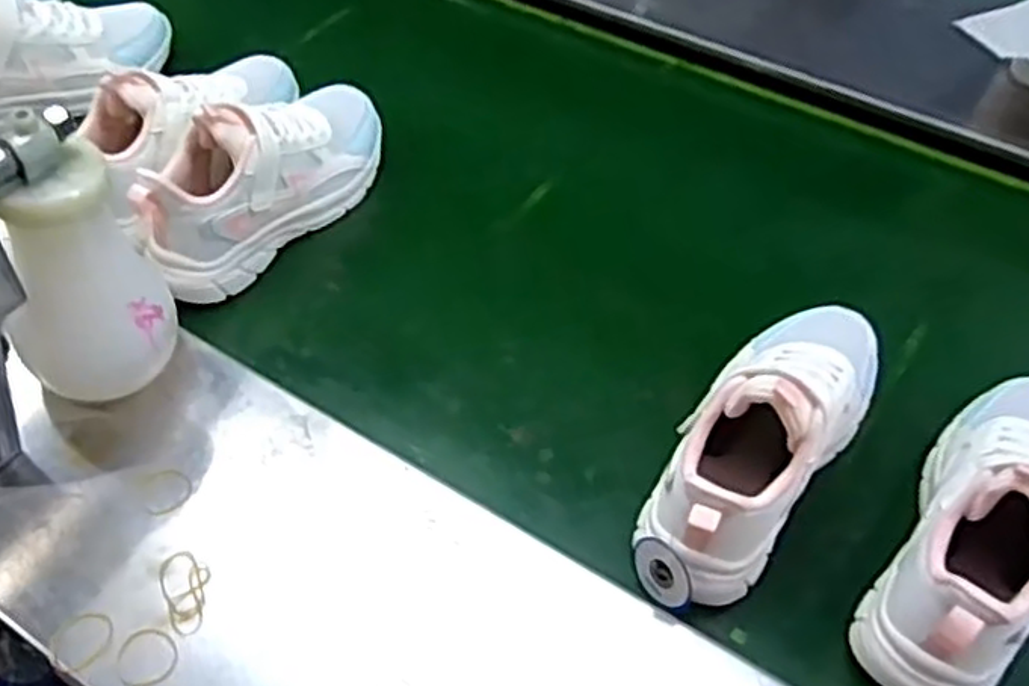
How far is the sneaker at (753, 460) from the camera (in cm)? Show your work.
Opposite edges: (849, 309), (653, 603)
Actual size across the line of sight: about 23.3 cm
Size in the image = sqrt((849 - 653)^2 + (603 - 309)^2) = 353 px
Focal length: about 930 px
Distance = focal length * actual size / size in the image = 930 * 23.3 / 353 = 61.4 cm
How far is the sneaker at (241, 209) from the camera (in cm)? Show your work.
Opposite edges: (151, 258), (368, 96)
Actual size across the line of sight: about 22.4 cm
Size in the image = sqrt((368 - 151)^2 + (258 - 96)^2) = 271 px
Distance = focal length * actual size / size in the image = 930 * 22.4 / 271 = 76.9 cm
